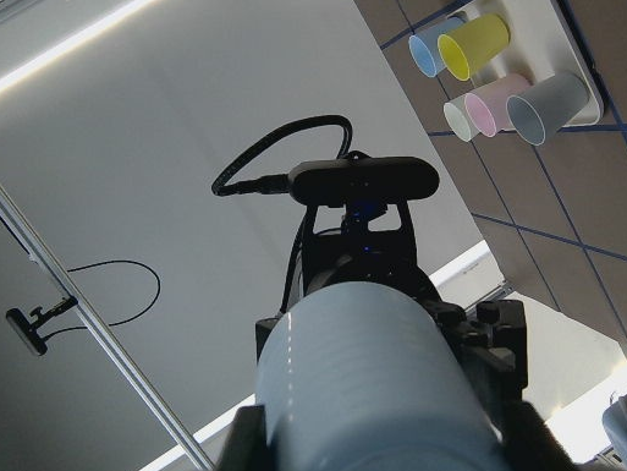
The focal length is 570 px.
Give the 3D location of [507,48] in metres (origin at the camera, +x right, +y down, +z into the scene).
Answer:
(0.292, -0.282, 0.837)

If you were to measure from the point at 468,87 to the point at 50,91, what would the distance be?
1.76m

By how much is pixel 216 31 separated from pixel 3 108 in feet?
2.82

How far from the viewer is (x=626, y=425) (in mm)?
641

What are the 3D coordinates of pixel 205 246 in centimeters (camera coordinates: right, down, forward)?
(-45.2, 4.6, 242.4)

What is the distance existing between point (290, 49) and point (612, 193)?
170.4cm

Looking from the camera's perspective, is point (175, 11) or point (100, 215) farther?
point (100, 215)

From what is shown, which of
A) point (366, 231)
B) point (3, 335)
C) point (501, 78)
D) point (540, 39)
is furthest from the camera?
point (3, 335)

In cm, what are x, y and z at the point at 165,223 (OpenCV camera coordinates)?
(-60.8, -5.1, 237.9)

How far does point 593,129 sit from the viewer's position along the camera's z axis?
0.77 metres

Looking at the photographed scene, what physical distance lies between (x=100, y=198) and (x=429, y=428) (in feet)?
7.78

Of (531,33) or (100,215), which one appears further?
(100,215)

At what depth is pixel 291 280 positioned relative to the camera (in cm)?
44.4

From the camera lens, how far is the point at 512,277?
144.3 cm

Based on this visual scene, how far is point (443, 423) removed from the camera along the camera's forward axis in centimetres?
13.5

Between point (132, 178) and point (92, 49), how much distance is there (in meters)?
0.51

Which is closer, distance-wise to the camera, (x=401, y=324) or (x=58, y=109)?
(x=401, y=324)

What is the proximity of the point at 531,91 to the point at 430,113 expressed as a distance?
0.58 meters

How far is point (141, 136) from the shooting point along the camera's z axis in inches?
90.02

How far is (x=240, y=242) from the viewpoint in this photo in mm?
2437

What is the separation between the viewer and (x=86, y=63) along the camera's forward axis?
2.20 meters

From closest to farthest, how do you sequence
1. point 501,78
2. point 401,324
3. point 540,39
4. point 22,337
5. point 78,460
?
point 401,324, point 540,39, point 501,78, point 22,337, point 78,460

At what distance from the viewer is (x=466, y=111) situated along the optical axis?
0.92 m
